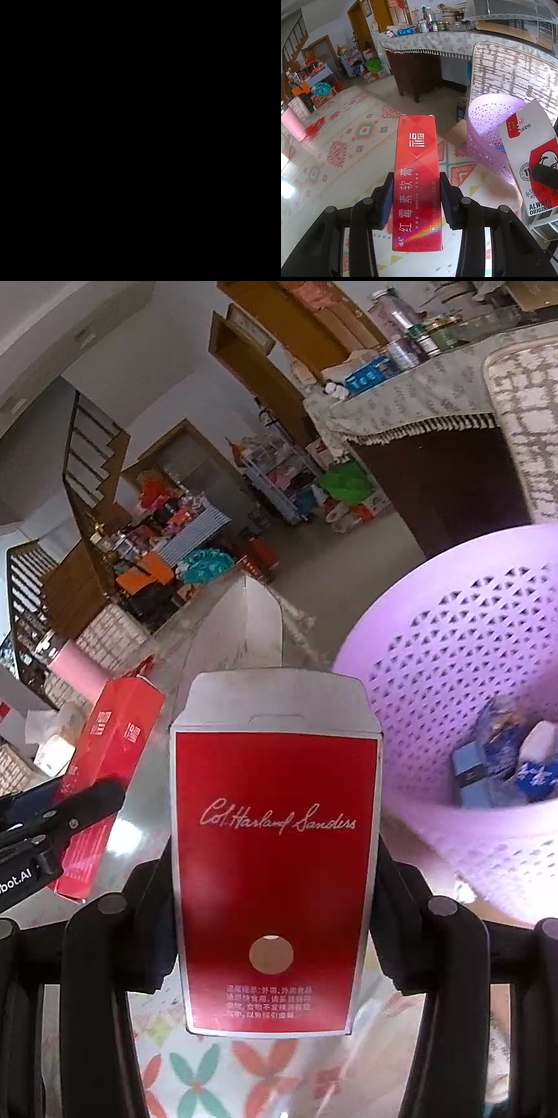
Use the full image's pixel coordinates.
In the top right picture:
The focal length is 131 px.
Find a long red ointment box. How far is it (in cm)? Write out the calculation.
Position in the image: (417, 183)
Endpoints: (393, 183), (439, 183)
Apparent size = 439 − 393 = 46 px
Real size ≈ 3.8 cm
Depth = focal length × real size ÷ apparent size = 131 × 3.8 ÷ 46 = 10.8 cm
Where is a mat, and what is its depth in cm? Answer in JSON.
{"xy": [343, 145], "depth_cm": 29.9}
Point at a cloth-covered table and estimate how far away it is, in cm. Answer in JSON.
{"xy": [429, 42], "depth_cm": 84.5}
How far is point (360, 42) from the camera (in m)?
2.648
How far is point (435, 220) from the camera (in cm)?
8.9
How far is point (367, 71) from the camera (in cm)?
280.2
